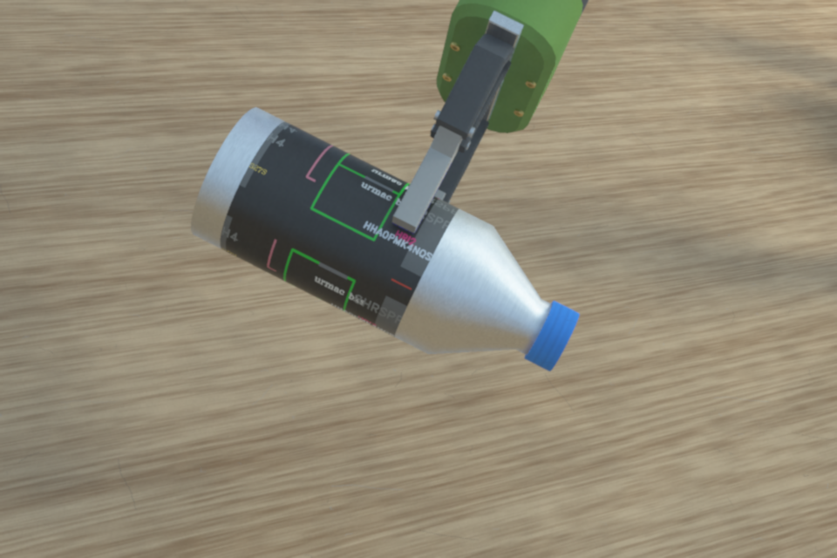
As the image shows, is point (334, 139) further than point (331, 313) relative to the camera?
Yes

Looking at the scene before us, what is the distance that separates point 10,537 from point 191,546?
0.081m

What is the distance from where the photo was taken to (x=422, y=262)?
52.0 centimetres

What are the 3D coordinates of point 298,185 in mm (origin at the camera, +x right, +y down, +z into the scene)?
(-52, -41, 524)

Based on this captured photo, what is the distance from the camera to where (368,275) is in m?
0.523

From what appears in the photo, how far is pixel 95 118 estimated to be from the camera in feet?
2.827

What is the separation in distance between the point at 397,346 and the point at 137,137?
27.2cm

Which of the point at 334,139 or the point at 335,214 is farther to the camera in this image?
the point at 334,139

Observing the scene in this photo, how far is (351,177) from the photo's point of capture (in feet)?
1.740

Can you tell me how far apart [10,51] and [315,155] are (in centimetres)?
48.5

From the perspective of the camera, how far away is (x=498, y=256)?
53.2 centimetres

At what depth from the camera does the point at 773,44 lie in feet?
4.155

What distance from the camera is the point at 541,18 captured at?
1.736 ft

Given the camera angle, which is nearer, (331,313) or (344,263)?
(344,263)

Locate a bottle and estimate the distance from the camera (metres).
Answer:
(365,257), 0.521 metres

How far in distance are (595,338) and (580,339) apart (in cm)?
1.1

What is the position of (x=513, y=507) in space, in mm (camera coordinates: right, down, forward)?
(49, 119, 622)

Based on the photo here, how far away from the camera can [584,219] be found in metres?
0.883
